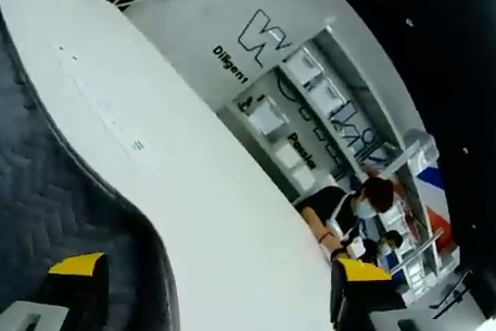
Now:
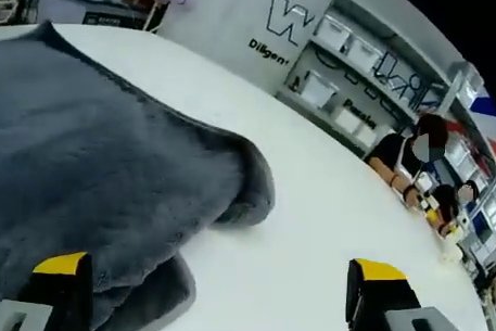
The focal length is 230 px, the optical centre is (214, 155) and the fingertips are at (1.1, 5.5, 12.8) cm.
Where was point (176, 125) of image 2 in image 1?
[59, 168]
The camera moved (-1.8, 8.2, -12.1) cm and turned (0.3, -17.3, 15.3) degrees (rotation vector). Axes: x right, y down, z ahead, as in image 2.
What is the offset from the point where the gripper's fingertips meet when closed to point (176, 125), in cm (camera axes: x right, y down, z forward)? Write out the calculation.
Match in image 1: (59, 168)
Lens distortion: too large to triangulate
Depth ≈ 31.8 cm
Right of the camera ≈ -5.4 cm
Down from the camera ≈ -4.3 cm
From the fingertips = (right, down, depth) − fingertips = (-5.4, -4.3, 31.8) − (1.1, 5.5, 12.8) = (-6.5, -9.8, 19.0) cm
Between the fingers? no
